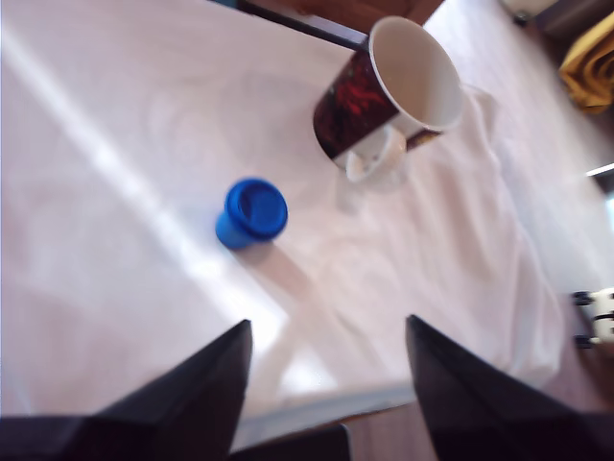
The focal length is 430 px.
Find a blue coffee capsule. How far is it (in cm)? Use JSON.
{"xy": [252, 213], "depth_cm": 23.7}
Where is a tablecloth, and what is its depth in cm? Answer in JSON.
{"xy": [460, 221], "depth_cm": 38.2}
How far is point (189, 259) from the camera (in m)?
0.261
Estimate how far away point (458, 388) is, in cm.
9.3
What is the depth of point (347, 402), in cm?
28.6
